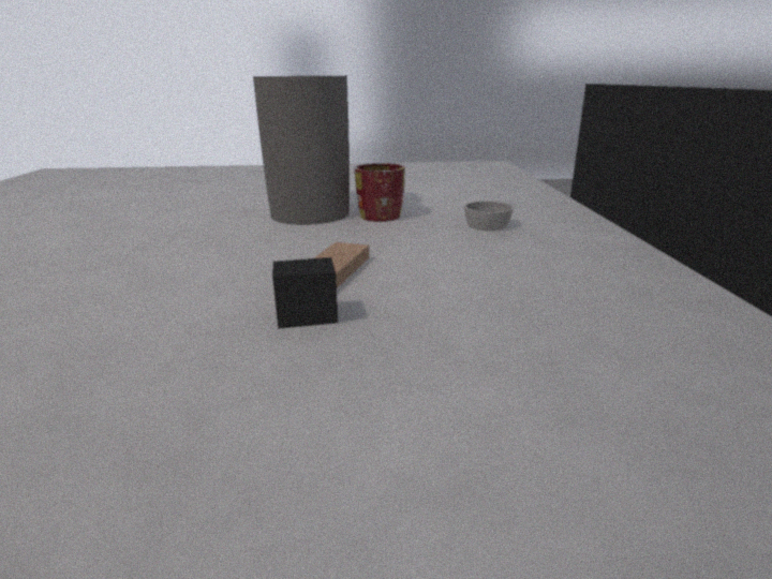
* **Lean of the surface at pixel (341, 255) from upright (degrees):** 90 degrees
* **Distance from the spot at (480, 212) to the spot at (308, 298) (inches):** 13.6 inches
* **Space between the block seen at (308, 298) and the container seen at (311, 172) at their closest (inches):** 11.2 inches
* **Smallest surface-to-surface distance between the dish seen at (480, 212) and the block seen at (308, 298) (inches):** 11.8 inches
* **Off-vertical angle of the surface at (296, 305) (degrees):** 0 degrees
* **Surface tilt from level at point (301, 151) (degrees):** 89 degrees
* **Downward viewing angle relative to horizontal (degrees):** 23 degrees
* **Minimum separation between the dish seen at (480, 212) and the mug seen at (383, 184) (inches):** 3.8 inches
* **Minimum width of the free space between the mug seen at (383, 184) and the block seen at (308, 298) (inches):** 11.4 inches
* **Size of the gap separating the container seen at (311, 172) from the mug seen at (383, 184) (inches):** 0.4 inches
